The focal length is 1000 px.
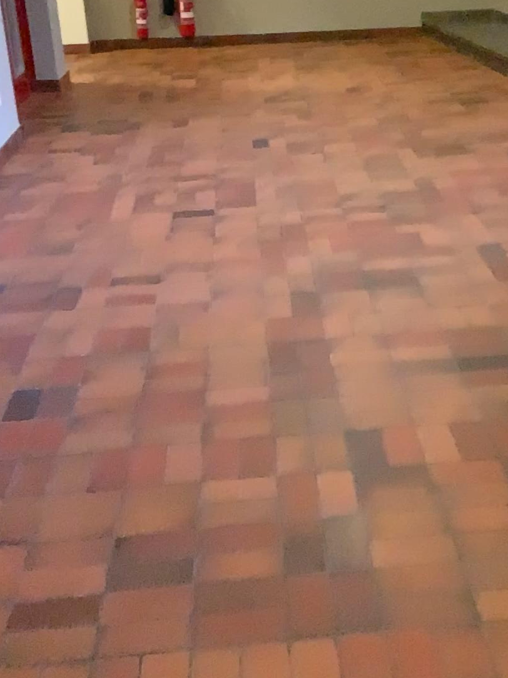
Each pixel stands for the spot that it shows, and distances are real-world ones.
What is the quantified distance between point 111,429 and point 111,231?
1740 mm

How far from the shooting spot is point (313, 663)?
2.06 m

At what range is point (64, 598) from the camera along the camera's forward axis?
7.56 feet

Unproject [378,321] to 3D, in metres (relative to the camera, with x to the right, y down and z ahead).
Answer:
(0.44, -0.06, 3.51)

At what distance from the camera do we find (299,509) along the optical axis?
255 cm

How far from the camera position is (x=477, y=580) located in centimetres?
225

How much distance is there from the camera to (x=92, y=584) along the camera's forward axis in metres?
2.34

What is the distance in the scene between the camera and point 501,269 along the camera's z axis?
3872 millimetres

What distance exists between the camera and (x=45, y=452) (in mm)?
2868

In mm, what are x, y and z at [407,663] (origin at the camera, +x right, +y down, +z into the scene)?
(310, 655, 2035)

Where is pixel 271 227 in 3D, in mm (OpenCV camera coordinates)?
(77, -502, 4476)

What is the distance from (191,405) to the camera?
307 centimetres

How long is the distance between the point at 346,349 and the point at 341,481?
2.51 ft

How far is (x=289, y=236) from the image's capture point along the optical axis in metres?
4.35
